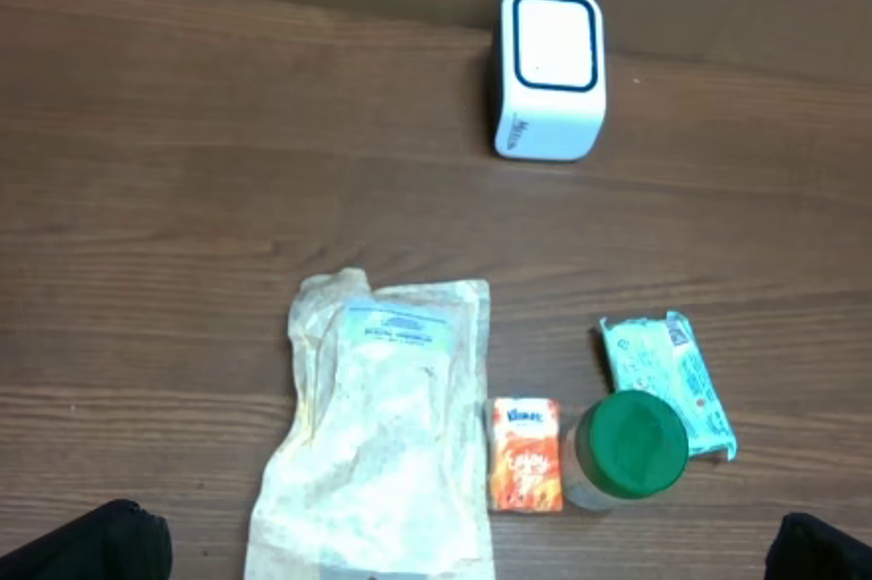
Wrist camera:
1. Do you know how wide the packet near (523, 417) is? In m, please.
0.047
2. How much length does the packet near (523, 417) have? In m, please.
0.075
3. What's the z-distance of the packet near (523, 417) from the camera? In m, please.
0.441
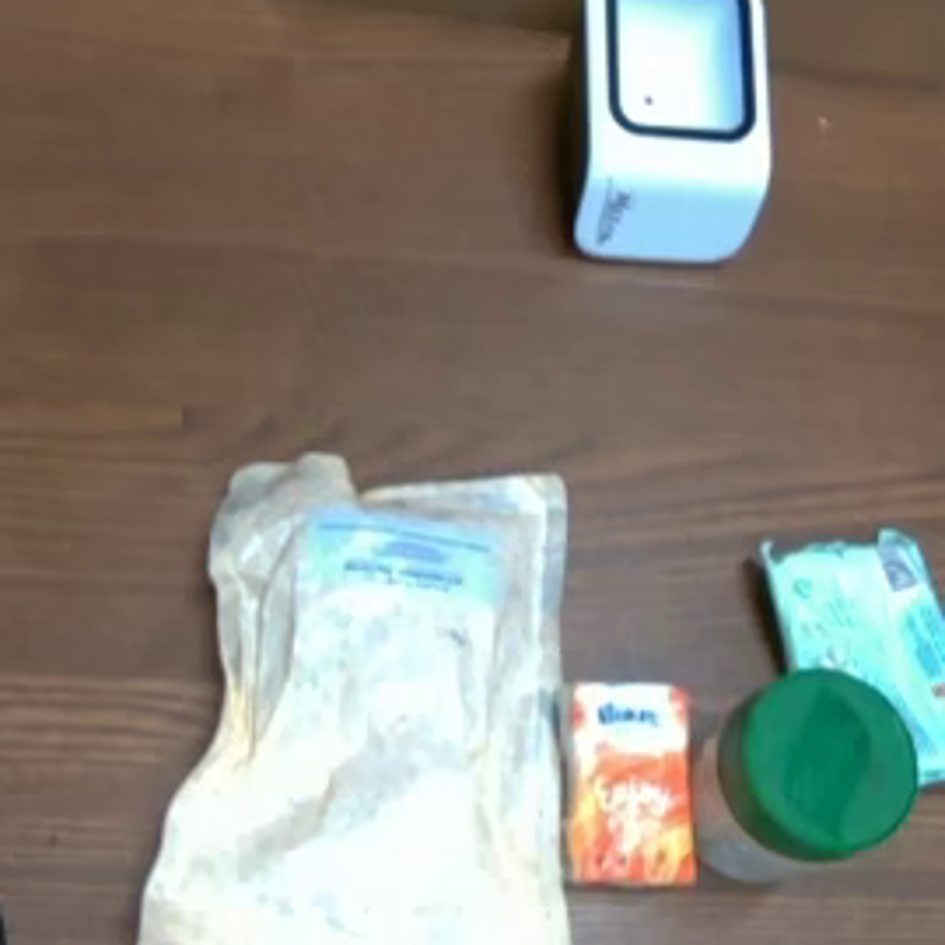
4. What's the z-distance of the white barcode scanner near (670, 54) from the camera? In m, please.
0.529
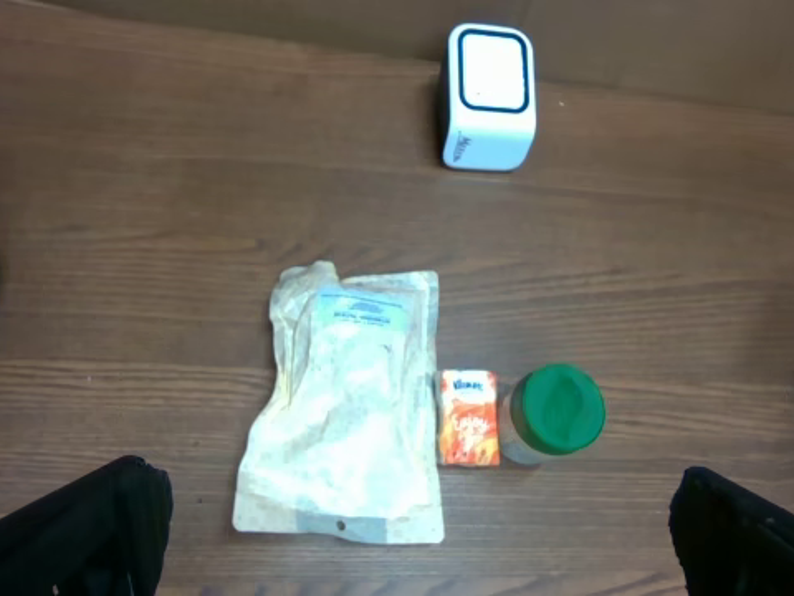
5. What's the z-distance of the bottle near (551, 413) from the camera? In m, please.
0.392
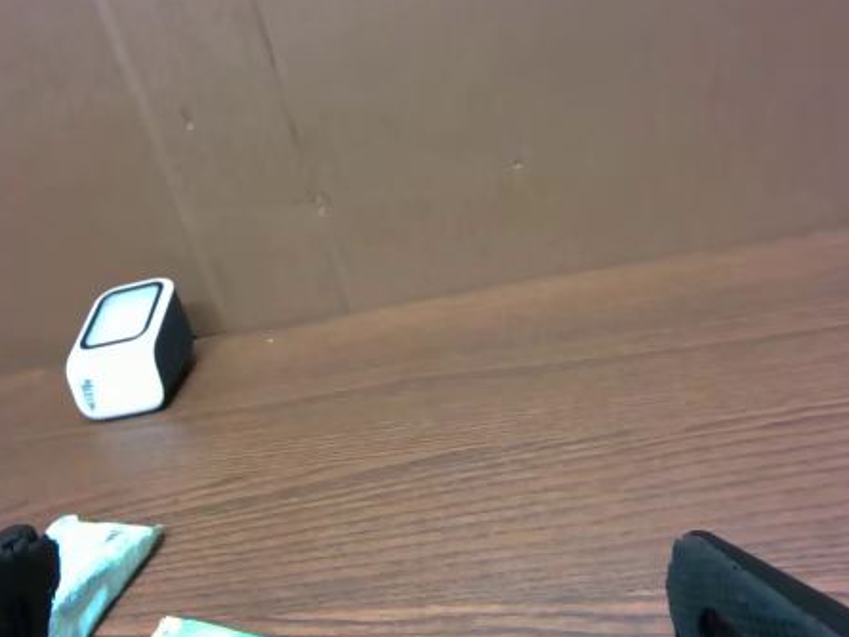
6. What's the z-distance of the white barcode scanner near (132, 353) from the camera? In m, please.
0.549
